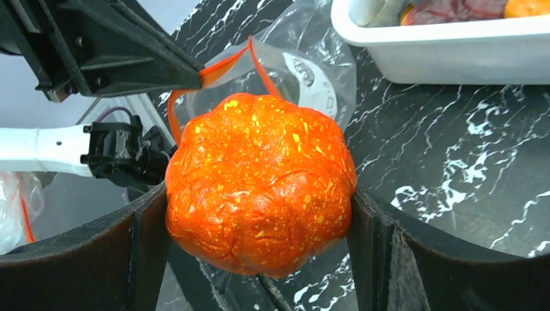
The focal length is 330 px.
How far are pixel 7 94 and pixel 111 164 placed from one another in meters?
0.403

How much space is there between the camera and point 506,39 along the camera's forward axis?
251 mm

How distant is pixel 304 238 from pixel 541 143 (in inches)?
13.96

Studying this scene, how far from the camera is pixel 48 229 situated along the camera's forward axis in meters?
0.714

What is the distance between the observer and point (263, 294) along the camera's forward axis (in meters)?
0.437

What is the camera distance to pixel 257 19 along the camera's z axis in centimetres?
58.7

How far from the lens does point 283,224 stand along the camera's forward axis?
10.9 cm

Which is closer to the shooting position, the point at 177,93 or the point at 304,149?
the point at 304,149

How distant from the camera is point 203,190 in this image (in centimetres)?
11.3

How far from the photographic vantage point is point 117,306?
8.5 cm

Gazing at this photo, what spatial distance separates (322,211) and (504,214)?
0.318 meters

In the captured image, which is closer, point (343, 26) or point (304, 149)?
point (304, 149)

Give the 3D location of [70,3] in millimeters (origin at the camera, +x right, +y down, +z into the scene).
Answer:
(-120, -90, 190)

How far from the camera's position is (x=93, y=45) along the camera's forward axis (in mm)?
211

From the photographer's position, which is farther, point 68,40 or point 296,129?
point 68,40

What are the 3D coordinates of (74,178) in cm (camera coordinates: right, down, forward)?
(-44.4, 5.1, 72.2)

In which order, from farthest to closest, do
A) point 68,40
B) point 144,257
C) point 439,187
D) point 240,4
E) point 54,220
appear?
point 54,220
point 240,4
point 439,187
point 68,40
point 144,257

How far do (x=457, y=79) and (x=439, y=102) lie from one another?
0.039 meters

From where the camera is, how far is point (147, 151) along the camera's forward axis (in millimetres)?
517

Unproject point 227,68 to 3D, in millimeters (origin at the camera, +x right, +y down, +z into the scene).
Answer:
(-33, -60, 224)

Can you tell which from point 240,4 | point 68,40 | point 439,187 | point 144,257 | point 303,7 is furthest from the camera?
point 240,4

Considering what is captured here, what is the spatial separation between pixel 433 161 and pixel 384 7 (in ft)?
0.615

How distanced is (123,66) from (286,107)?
14.5 cm
